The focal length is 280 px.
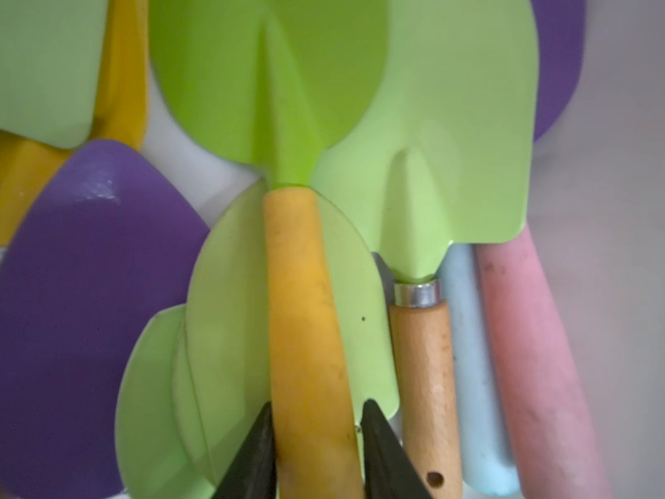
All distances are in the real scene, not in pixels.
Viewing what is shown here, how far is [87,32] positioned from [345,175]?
0.256 ft

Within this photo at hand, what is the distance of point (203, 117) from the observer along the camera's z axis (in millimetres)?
85

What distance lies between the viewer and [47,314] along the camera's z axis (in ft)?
0.226

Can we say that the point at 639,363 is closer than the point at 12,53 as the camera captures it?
No

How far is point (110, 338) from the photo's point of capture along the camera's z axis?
77 mm

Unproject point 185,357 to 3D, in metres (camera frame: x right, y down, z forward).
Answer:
(-0.044, 0.030, 0.081)

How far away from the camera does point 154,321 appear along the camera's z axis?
8.2 cm

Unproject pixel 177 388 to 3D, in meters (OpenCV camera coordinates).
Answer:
(-0.047, 0.039, 0.081)

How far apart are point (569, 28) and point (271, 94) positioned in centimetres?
10.2

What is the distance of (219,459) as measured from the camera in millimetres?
84

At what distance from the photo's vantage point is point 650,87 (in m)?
0.086

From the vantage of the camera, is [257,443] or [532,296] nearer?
[257,443]

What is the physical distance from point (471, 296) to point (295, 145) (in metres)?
0.080

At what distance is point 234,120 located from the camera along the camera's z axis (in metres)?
0.086

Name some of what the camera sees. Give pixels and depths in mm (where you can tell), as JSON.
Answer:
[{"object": "box wall", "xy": [641, 216], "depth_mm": 88}, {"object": "bright green shovel", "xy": [305, 303]}]

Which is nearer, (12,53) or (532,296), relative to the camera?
(12,53)

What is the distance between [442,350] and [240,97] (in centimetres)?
10.8

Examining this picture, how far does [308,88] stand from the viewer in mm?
88
